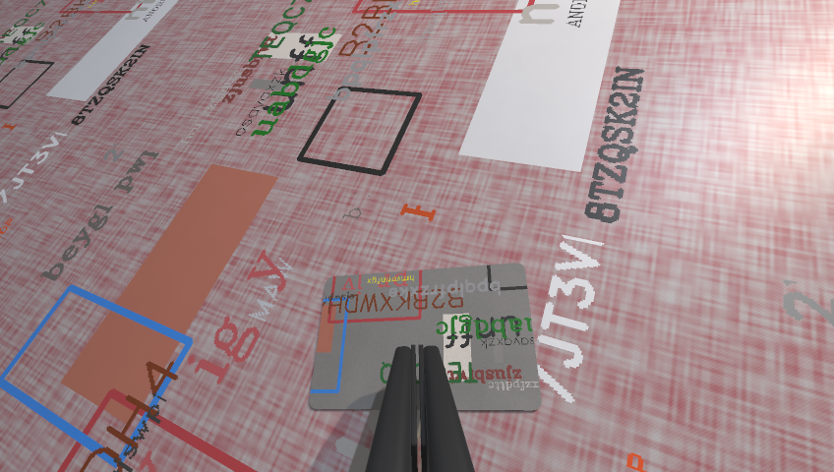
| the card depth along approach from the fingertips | 19 mm. |
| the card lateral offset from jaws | Right 5 mm. |
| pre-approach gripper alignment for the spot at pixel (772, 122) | Right 147 mm and up 73 mm. |
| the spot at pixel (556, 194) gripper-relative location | Right 61 mm, up 44 mm and forward 51 mm. |
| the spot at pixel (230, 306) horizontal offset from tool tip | Left 86 mm. |
